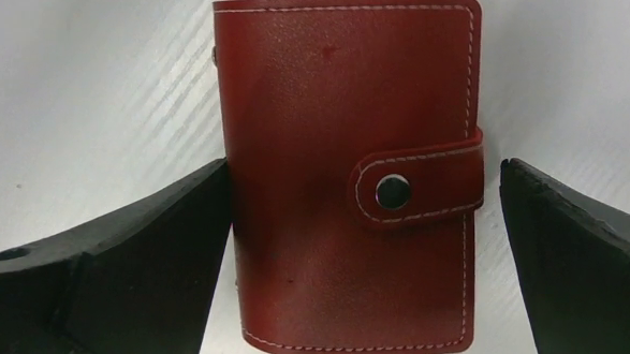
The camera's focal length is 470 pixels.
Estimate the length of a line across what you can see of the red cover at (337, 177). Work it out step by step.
Actual size ≈ 7.1 cm
Endpoints: (233, 181), (483, 172)
Size in the image = √((483 − 233)² + (181 − 172)²) = 250 px
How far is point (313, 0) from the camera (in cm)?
11.9
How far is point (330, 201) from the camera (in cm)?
12.7
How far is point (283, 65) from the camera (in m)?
0.12
